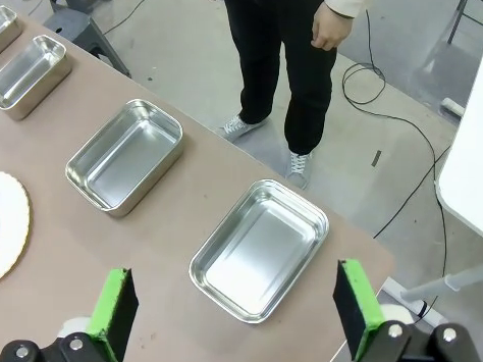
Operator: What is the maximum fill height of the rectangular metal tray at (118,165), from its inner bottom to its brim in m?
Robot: 0.052
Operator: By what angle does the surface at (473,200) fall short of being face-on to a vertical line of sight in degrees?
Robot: 0
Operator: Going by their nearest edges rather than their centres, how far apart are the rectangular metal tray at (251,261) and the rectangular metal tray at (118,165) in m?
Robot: 0.124
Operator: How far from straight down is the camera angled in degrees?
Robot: 24
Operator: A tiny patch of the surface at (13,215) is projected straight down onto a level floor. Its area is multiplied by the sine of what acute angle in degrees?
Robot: 84
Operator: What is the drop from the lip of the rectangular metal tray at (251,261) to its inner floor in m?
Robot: 0.049
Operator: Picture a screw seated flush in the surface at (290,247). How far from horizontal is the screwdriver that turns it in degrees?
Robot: 88
